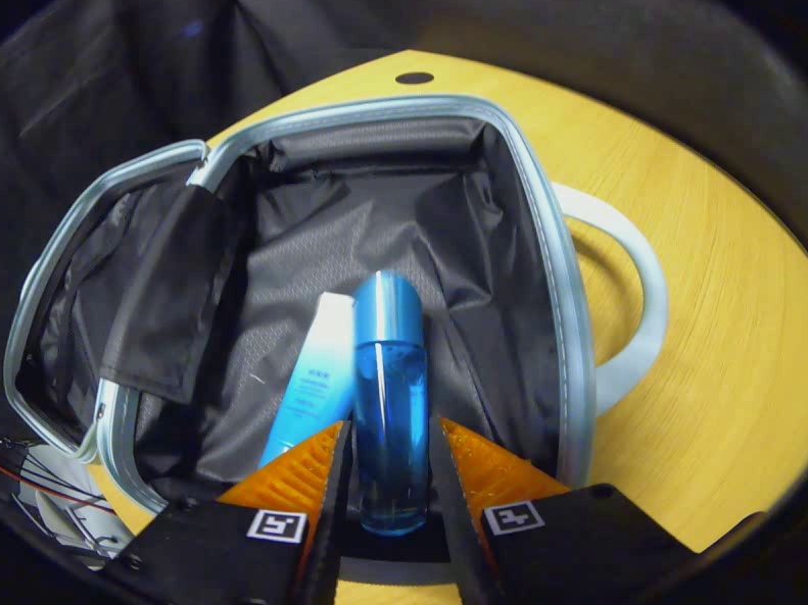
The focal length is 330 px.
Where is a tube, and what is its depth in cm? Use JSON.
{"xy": [313, 386], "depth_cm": 15.5}
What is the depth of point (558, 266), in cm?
12.9
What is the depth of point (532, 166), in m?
0.16
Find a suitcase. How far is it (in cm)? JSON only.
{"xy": [548, 249], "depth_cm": 13.6}
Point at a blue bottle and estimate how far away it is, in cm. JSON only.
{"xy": [389, 392], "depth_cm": 12.8}
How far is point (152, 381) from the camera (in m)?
0.14
